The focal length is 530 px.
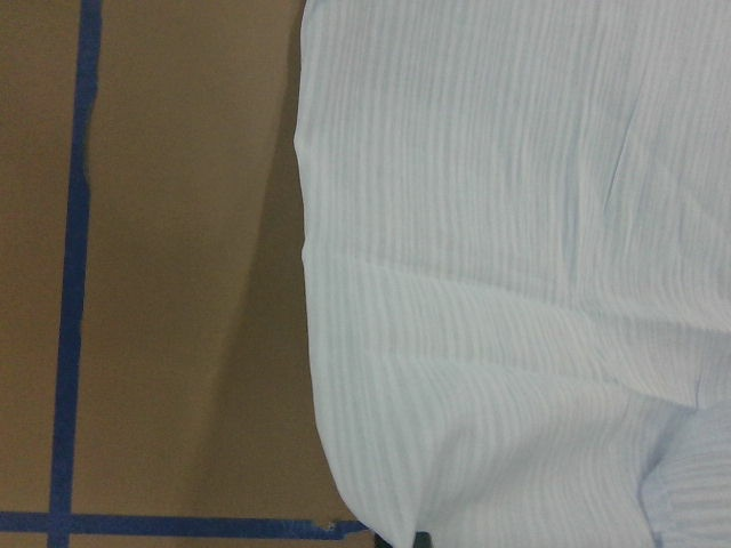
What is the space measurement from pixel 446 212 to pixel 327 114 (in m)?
0.078

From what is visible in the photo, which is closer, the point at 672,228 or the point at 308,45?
the point at 308,45

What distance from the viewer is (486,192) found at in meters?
0.278

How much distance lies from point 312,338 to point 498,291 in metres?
0.100

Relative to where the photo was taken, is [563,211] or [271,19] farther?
[563,211]

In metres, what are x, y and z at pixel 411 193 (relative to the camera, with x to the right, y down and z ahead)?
(0.023, -0.043, 0.272)

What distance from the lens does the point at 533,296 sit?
0.283 meters

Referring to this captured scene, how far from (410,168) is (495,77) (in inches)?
2.61

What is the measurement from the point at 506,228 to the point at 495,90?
72mm

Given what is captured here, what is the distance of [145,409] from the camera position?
0.261m

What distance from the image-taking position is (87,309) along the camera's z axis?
0.256m

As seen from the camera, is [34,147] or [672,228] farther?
[672,228]

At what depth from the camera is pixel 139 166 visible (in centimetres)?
25.7

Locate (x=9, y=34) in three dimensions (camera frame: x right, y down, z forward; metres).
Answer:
(-0.167, -0.114, 0.247)

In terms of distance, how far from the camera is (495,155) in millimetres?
278

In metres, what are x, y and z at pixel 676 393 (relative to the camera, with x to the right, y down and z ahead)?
(0.172, 0.064, 0.294)

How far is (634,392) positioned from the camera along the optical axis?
28.8cm

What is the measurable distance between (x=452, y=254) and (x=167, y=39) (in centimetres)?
17.6

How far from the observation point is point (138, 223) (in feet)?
0.846

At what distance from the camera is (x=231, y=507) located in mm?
268

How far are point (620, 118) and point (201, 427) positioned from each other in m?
0.274
